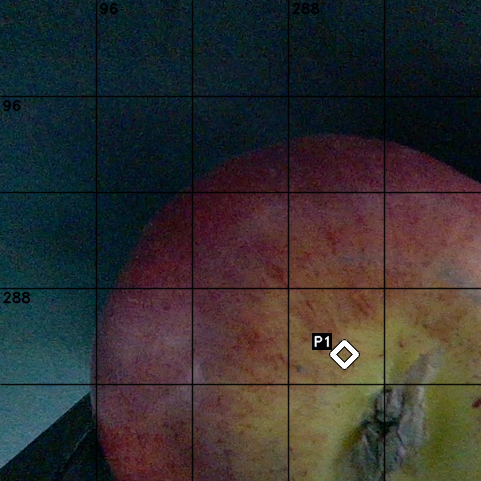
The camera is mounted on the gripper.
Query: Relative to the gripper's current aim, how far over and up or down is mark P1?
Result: Right by 0.1 cm, up by 3.4 cm
